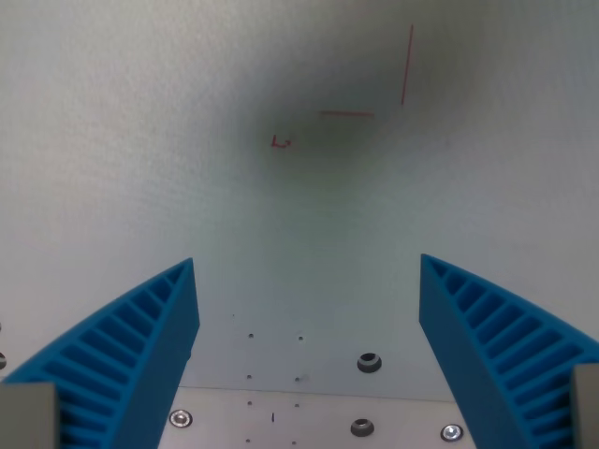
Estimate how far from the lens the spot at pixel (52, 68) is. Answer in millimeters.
Measured from the camera, the spot at pixel (52, 68) is 263 mm away.
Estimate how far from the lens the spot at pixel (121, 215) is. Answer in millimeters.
Measured from the camera, the spot at pixel (121, 215) is 296 mm away.
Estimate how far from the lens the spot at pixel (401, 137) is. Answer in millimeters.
Measured from the camera, the spot at pixel (401, 137) is 279 mm away.
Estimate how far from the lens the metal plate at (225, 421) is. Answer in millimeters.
Measured from the camera, the metal plate at (225, 421) is 351 mm away.
